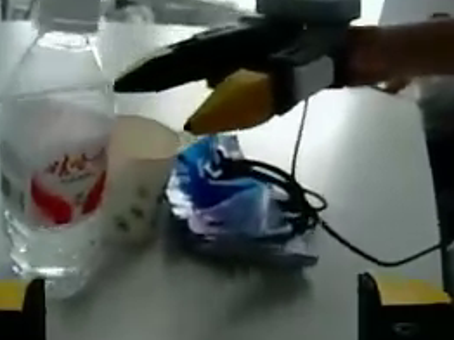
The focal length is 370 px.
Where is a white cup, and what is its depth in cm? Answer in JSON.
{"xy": [146, 146], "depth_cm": 28.9}
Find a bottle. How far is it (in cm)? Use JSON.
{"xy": [58, 108], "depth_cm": 15.6}
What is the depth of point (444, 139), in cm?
144.7
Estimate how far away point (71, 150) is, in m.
0.163
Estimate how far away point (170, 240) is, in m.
0.281
